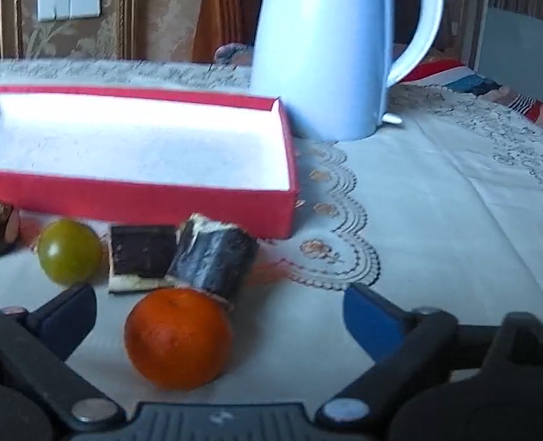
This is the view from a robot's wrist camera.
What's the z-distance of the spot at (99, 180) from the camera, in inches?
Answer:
About 9.0 inches.
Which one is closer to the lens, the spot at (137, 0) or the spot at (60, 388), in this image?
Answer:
The spot at (60, 388).
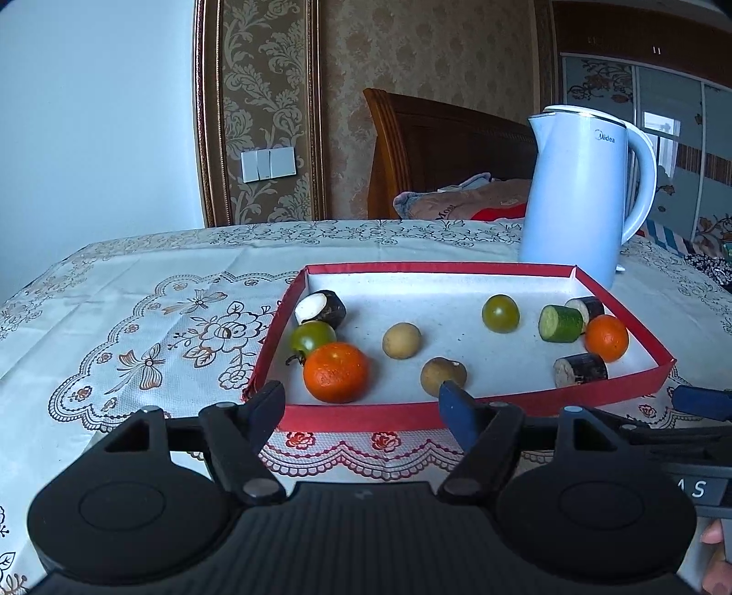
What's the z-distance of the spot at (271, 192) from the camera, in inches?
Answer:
About 37.5 inches.
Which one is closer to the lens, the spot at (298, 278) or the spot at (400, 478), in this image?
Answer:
The spot at (400, 478).
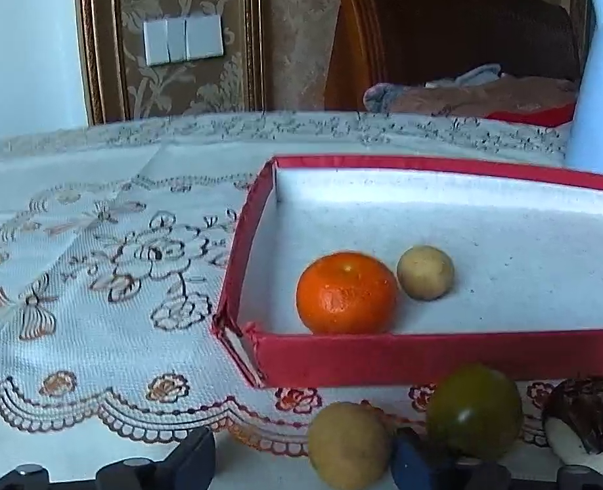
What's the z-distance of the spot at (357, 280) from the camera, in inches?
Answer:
About 7.9 inches.
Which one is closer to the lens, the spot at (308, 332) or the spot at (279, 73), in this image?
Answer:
The spot at (308, 332).
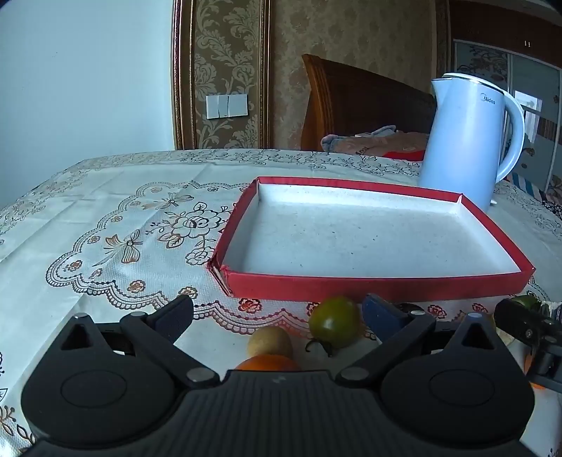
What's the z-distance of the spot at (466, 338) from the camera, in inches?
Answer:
About 2.8 inches.
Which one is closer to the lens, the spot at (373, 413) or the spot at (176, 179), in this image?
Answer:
The spot at (373, 413).
